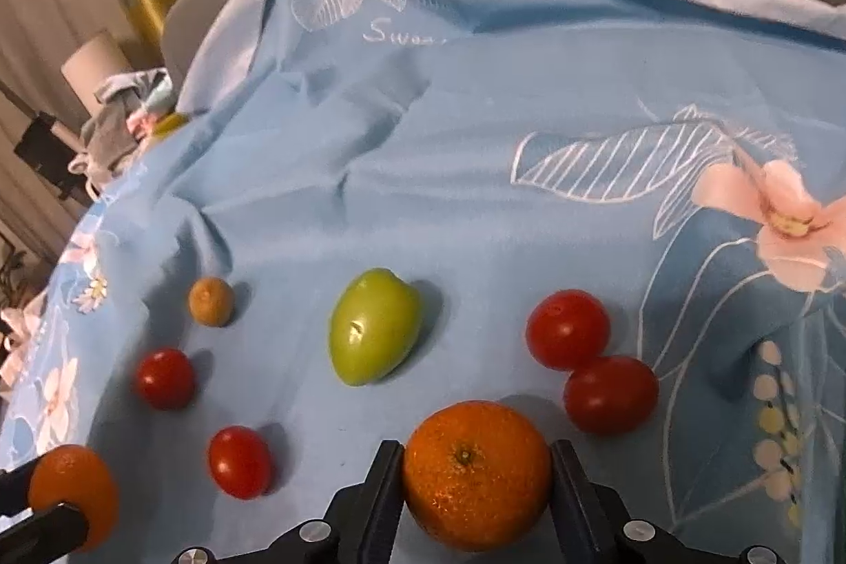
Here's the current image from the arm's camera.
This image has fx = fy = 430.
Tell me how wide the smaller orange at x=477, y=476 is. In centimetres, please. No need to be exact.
About 4 cm across.

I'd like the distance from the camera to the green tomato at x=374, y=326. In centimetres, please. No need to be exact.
About 15 cm from the camera.

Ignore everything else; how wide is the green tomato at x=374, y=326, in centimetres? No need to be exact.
Best guess: 3 cm.

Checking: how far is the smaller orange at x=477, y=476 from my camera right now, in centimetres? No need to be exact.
10 cm.

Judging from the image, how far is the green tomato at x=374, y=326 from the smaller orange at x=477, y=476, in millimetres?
Estimated: 71 mm.

